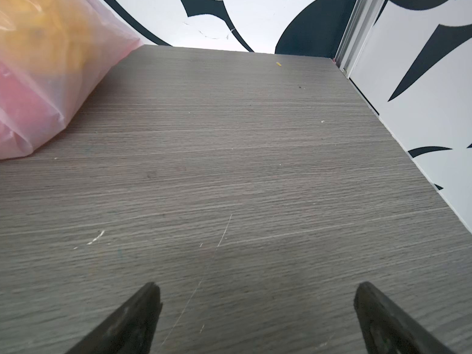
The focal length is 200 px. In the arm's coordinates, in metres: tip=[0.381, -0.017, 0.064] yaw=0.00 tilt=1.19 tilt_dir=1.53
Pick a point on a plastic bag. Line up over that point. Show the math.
Plastic bag: pixel (55, 40)
Where the gripper would land: (256, 312)
Gap right in the picture ≈ -0.171 m
Gap up in the picture ≈ 0.152 m
Picture right, in the arm's axes = (cos(yaw), sin(yaw)) = (cos(0.00), sin(0.00)) = (1.000, 0.000)
Picture up, in the arm's axes = (-sin(yaw), cos(yaw)) = (0.000, 1.000)
Move = gap right × picture right + gap up × picture up = -0.171 × (1.000, 0.000) + 0.152 × (0.000, 1.000) = (-0.171, 0.152) m
Target = tip + move = (0.381, -0.017) + (-0.171, 0.152) = (0.210, 0.135) m
Distance to move = √((-0.171)² + 0.152²) = 0.229 m
Already lined up (within 0.02 m)? 0.229 ≥ 0.02, so no
